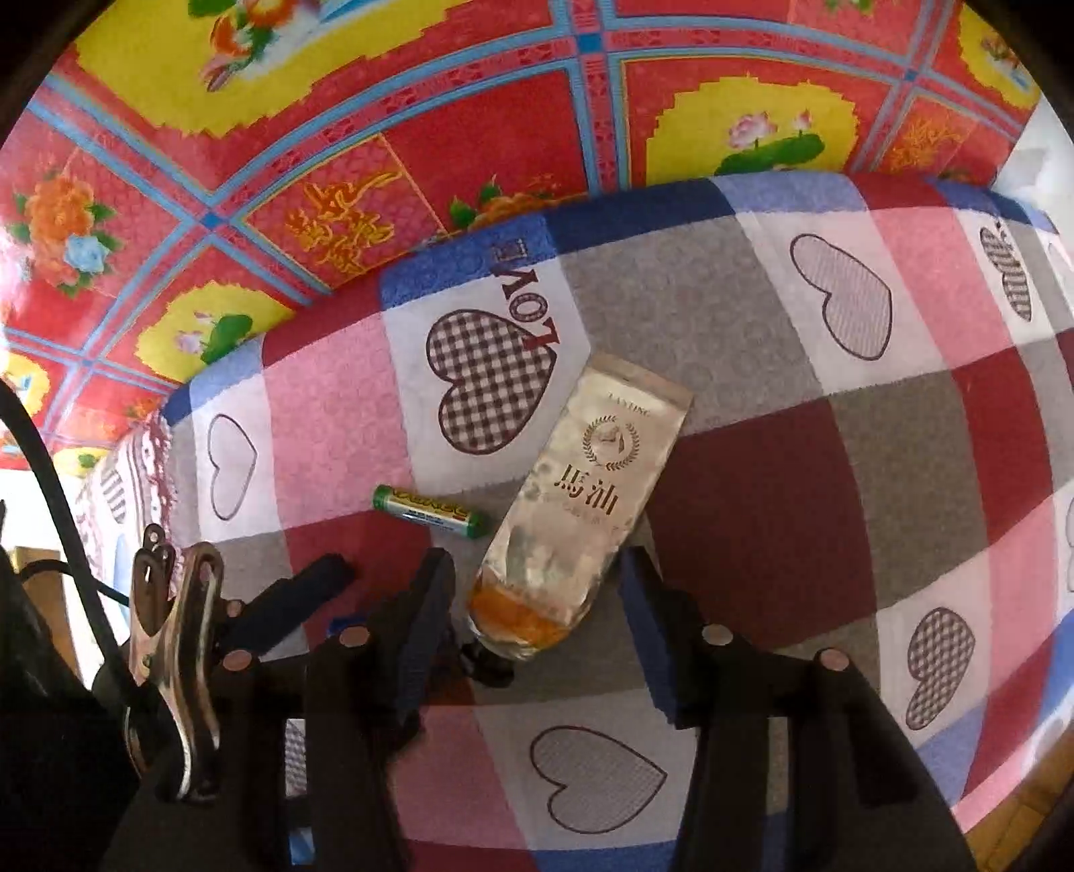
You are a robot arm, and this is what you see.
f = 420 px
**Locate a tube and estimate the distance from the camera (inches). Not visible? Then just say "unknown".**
584,496, 4.9 in

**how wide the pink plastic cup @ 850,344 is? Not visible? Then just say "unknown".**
unknown

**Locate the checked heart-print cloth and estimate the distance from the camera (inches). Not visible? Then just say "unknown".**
738,322, 5.1 in

